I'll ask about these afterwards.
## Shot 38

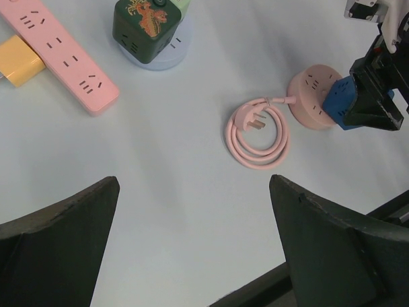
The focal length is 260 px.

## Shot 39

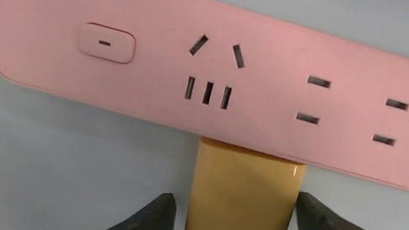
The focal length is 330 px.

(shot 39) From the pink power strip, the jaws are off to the left as seen in the photo.
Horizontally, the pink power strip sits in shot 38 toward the left.
